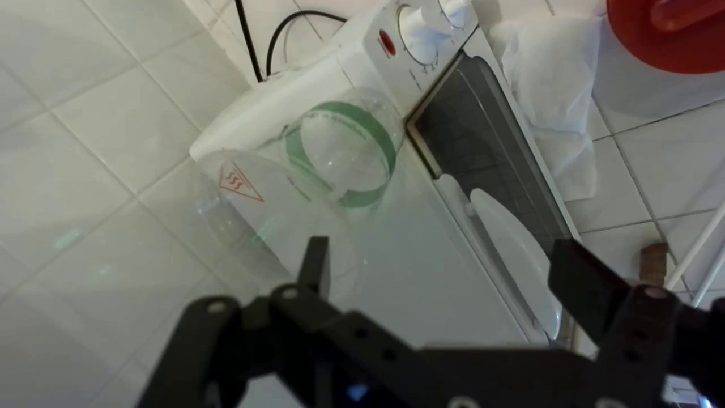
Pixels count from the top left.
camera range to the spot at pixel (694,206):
41.2 centimeters
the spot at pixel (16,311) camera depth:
35.2 centimeters
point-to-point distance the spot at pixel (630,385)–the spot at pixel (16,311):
44.4 centimeters
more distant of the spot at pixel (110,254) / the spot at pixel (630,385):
the spot at pixel (110,254)
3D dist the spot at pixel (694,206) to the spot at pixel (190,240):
52.6 centimeters
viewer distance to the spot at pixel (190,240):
46.7 centimeters
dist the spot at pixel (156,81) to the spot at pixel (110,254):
20.6 centimeters
